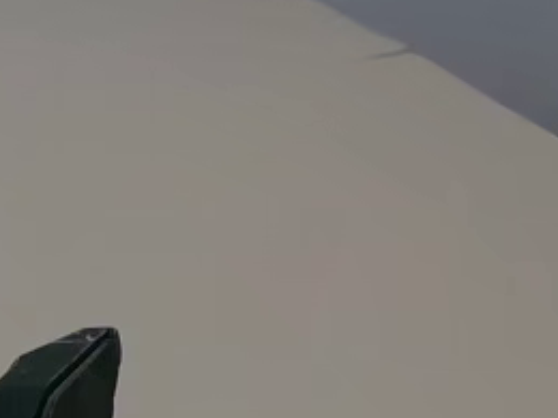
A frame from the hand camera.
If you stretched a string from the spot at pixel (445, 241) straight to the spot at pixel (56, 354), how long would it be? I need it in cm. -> roughly 23.0 cm
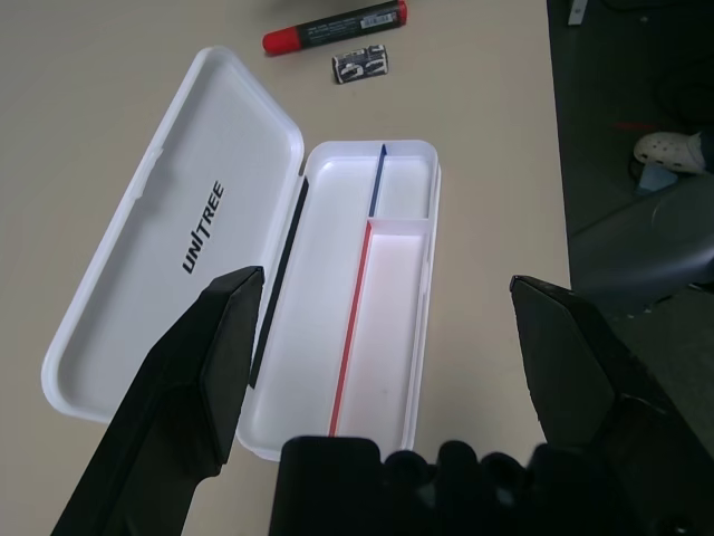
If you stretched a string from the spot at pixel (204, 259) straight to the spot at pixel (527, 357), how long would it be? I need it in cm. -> roughly 16.7 cm
